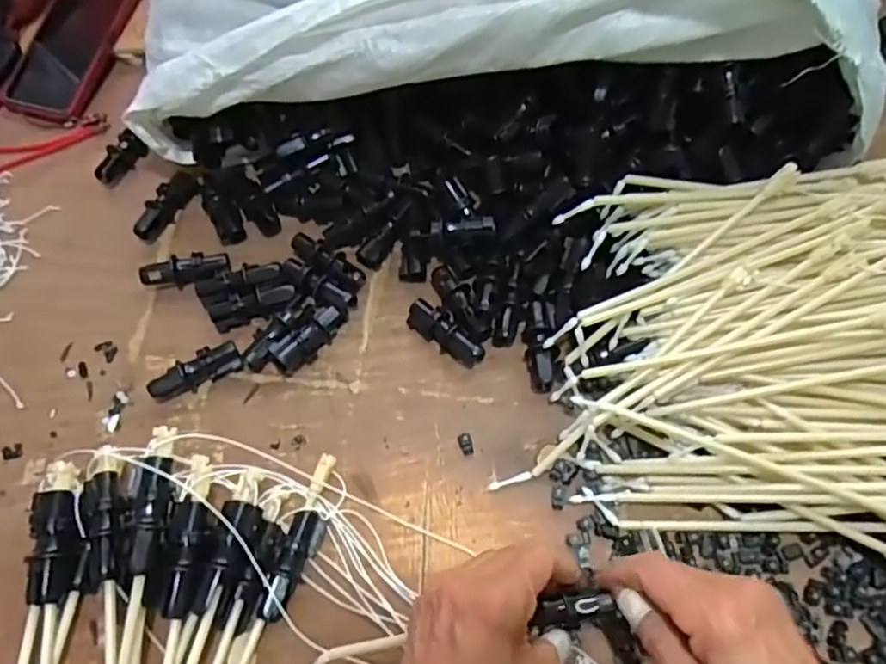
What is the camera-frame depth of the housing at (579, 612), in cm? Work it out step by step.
Edge pixels: (530, 622), (618, 610)
Physical size across the line of sight ≈ 4.8 cm
Size in the image = √((618 - 530)² + (622 - 610)²) = 89 px
Focal length ≈ 620 px
Depth = focal length × physical size / size in the image = 620 × 4.8 / 89 = 33.4 cm
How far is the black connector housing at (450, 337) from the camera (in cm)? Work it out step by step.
Edge pixels: (410, 306), (481, 360)
Physical size across the line of sight ≈ 6.8 cm
Size in the image = √((481 - 410)² + (360 - 306)²) = 89 px
Depth = focal length × physical size / size in the image = 620 × 6.8 / 89 = 47.4 cm
